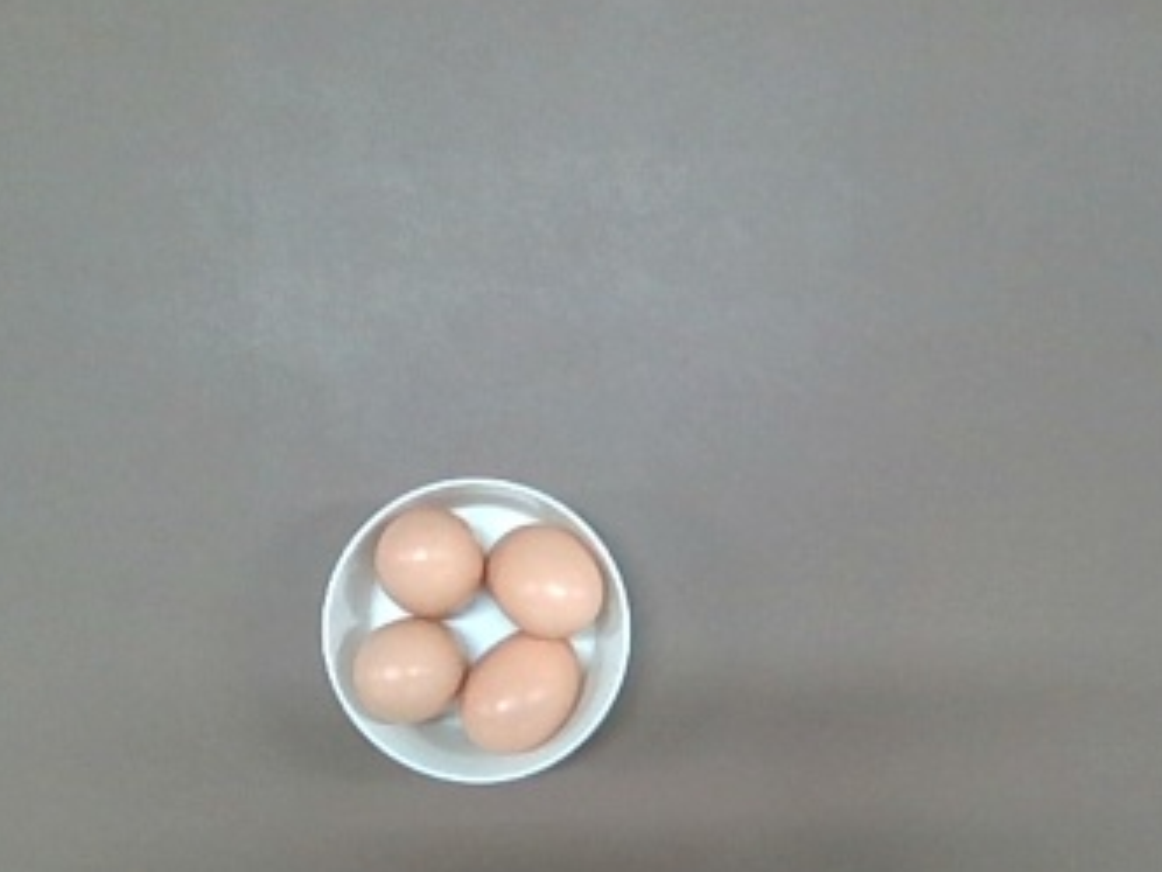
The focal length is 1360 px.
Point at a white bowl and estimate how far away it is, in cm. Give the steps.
Pixel: (498, 506)
Opposite edges: (323, 632), (628, 632)
Size in the image = 628 − 323 = 305 px
Actual size ≈ 11.9 cm
Distance from the camera = focal length × actual size ÷ size in the image = 1360 × 11.9 ÷ 305 = 53.1 cm
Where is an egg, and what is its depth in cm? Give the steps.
Pixel: (544, 576)
Opposite edges: (488, 581), (603, 581)
Size in the image = 603 − 488 = 115 px
Actual size ≈ 4.5 cm
Distance from the camera = focal length × actual size ÷ size in the image = 1360 × 4.5 ÷ 115 = 53.2 cm
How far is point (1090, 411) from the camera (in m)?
0.565
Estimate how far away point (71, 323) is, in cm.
55.4
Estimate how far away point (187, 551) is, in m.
0.565
